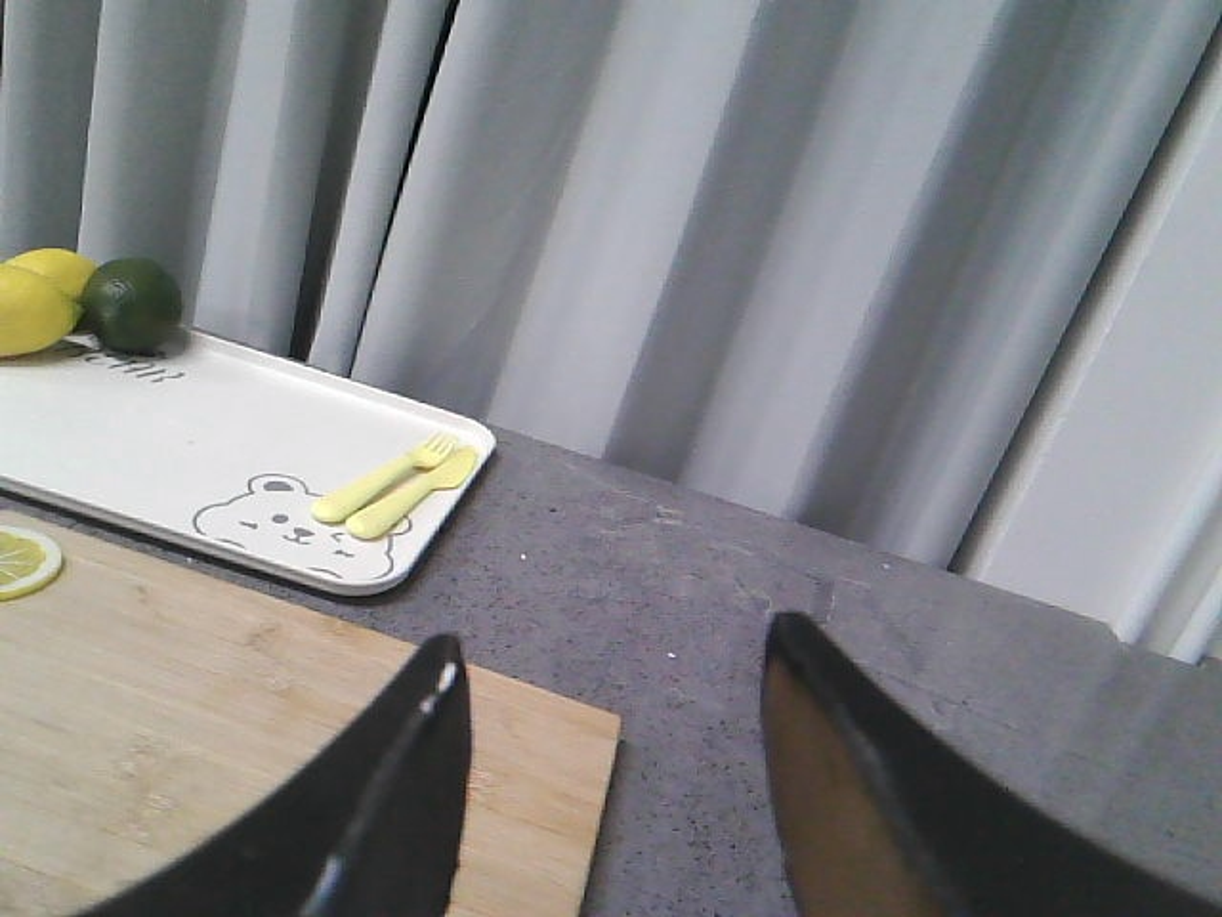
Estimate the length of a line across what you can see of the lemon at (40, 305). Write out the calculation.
Physical size ≈ 4.9 cm
Edge pixels: (40, 276), (40, 348)
Size in pixels = 348 − 276 = 72 px
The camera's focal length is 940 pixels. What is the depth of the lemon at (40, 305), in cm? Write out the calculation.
Depth = focal length × physical size ÷ size in pixels = 940 × 4.9 ÷ 72 = 64.0 cm
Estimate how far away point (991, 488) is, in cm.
76.7
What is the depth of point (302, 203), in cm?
75.9
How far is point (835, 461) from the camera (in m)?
0.78
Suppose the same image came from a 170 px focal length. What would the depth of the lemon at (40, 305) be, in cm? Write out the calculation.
Depth = focal length × physical size ÷ size in pixels = 170 × 4.9 ÷ 72 = 11.6 cm
